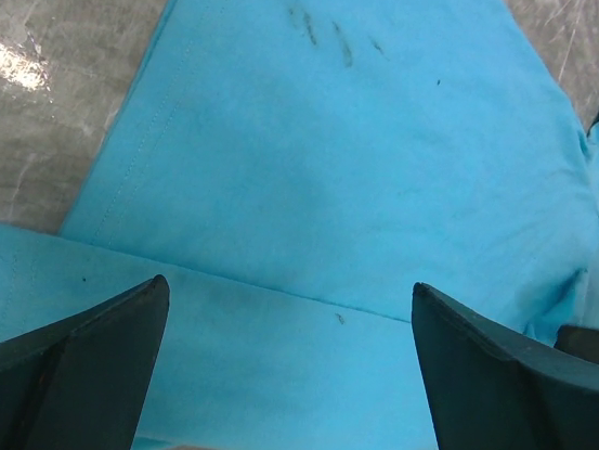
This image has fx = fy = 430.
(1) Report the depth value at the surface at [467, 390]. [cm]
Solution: 9.5
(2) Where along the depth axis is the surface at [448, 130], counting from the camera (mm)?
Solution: 291
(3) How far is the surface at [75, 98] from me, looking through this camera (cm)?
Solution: 16.3
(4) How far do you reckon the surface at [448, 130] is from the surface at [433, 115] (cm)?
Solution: 2.0
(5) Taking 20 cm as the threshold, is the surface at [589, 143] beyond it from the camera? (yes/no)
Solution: yes
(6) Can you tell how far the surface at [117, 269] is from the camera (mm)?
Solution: 181
